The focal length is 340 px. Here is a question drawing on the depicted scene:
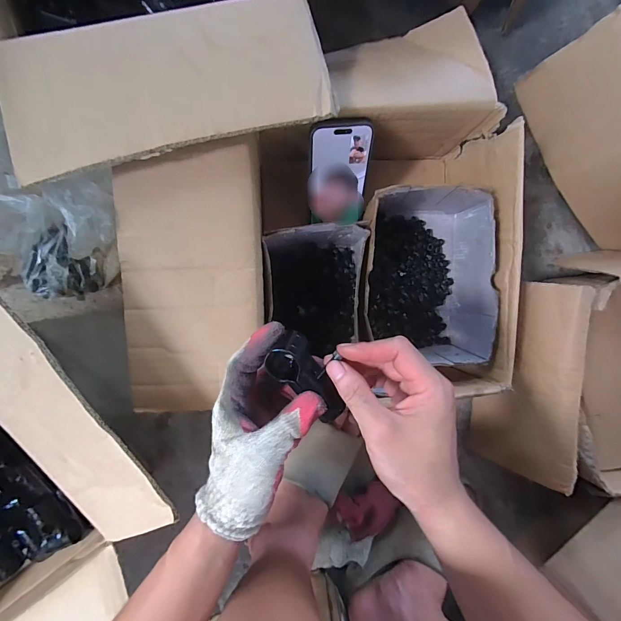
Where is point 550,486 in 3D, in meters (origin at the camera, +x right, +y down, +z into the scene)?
(0.306, 0.224, 0.440)

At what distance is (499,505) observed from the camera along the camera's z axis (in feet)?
1.857

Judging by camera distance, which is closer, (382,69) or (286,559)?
(286,559)

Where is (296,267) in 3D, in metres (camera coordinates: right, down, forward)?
(-0.020, -0.060, 0.482)

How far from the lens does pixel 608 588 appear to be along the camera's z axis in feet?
1.391

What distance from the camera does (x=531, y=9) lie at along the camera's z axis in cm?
50.5

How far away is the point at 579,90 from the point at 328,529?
71.3cm

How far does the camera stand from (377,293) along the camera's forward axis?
1.534 ft

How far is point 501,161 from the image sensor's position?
16.02 inches

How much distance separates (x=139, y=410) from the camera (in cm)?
36.2

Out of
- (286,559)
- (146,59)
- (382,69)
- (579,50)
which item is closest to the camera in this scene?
(146,59)

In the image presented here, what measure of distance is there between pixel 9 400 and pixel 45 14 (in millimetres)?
418

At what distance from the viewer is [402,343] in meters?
0.256

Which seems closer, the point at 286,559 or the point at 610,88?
the point at 286,559

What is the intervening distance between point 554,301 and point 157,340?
466mm

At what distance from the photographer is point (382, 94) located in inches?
14.36

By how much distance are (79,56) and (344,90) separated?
24.9cm

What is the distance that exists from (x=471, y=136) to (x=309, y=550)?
0.538 metres

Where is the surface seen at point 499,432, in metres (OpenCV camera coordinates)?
(0.265, 0.171, 0.485)

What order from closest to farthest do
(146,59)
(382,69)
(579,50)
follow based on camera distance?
(146,59) → (382,69) → (579,50)

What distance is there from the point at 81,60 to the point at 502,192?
0.451m

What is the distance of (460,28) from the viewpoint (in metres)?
0.395
